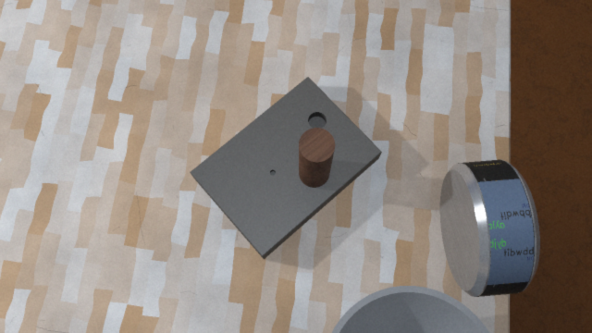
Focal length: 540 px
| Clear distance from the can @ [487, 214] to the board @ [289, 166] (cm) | 4.8 |
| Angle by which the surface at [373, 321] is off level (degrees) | 43 |
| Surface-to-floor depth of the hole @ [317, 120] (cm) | 0.9 |
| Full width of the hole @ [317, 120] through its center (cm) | 1.4 |
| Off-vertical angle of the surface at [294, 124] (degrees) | 90 |
